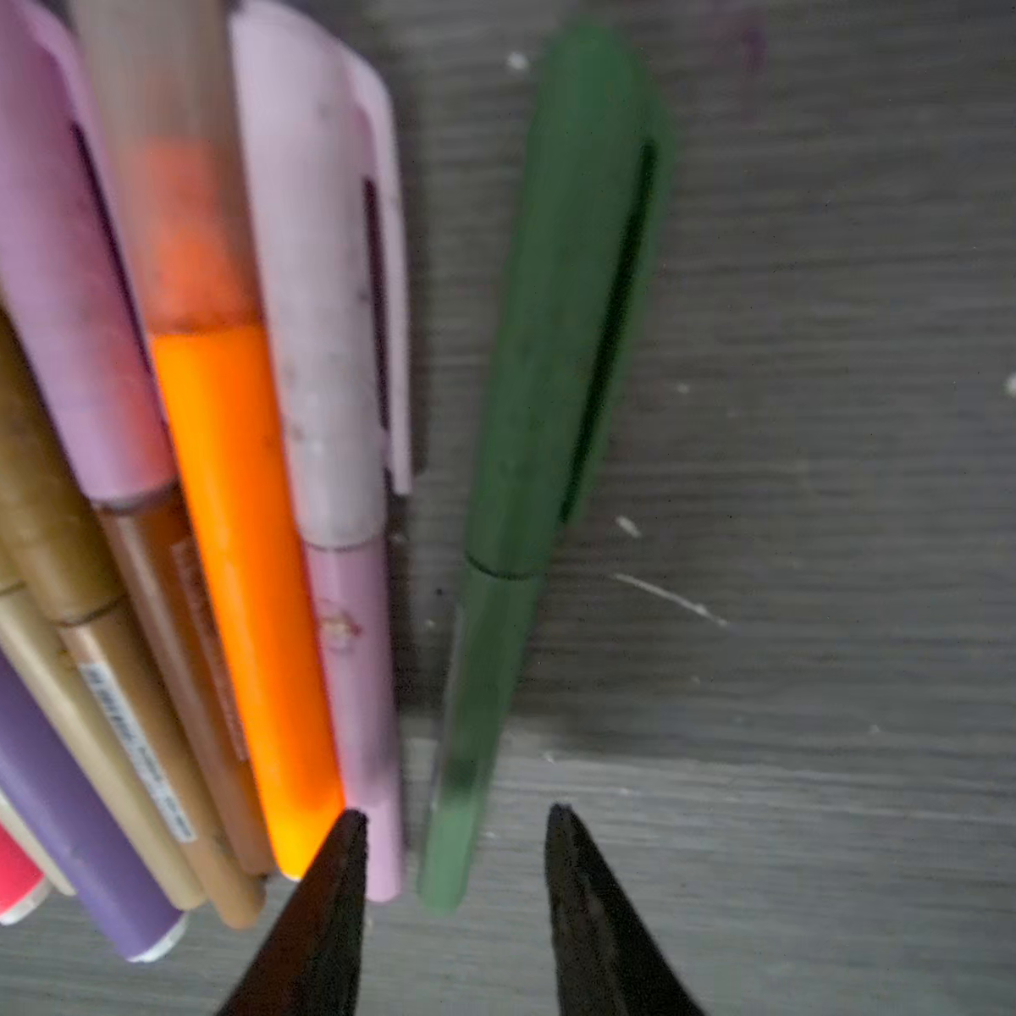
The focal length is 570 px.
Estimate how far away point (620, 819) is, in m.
0.12
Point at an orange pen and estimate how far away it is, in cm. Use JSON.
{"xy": [155, 47], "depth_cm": 6.0}
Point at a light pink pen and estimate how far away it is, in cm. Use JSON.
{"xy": [313, 100], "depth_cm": 6.2}
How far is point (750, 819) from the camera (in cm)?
11.1
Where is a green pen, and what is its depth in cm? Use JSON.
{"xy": [573, 298], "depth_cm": 6.7}
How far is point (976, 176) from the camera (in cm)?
6.6
